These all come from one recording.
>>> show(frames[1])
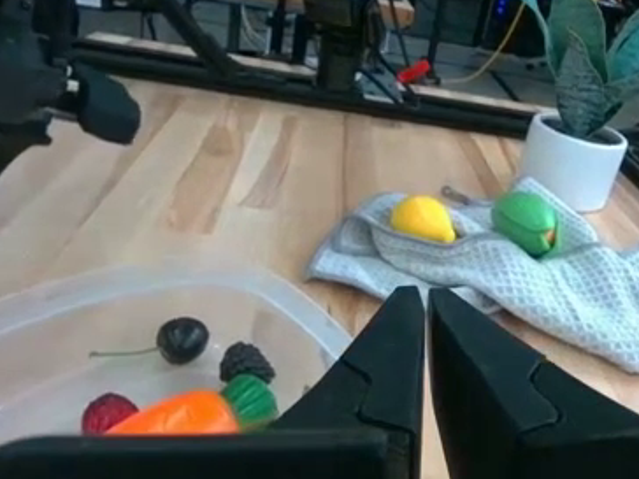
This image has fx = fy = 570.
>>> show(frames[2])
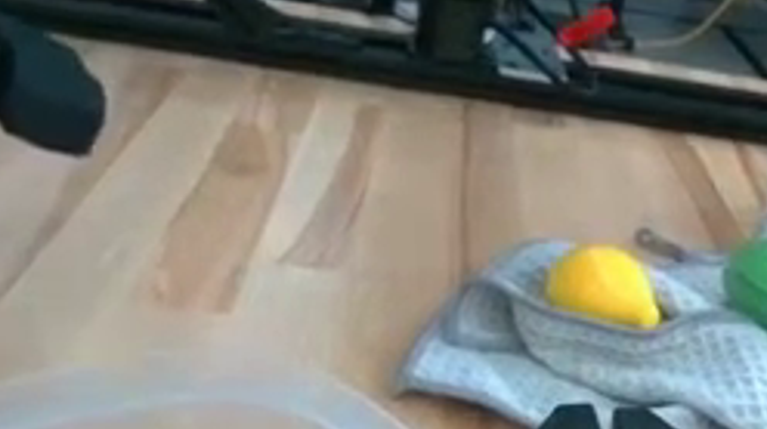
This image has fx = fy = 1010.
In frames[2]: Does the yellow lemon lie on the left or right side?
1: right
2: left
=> 1
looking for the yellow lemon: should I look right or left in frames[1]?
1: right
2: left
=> 1
